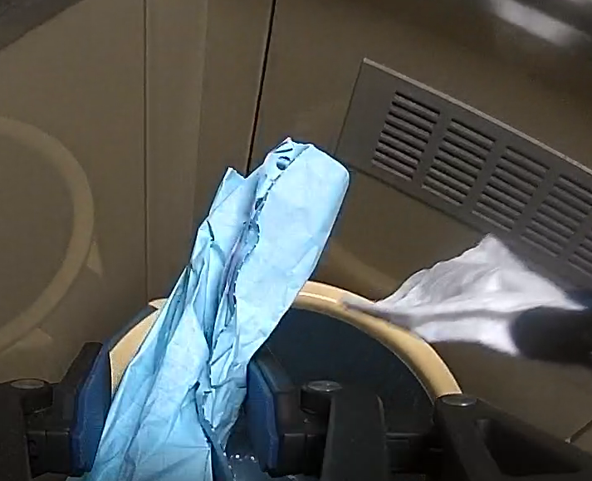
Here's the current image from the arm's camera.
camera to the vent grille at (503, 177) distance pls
0.370m

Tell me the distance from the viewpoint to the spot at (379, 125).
0.387m

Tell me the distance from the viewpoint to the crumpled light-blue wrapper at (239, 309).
0.141m

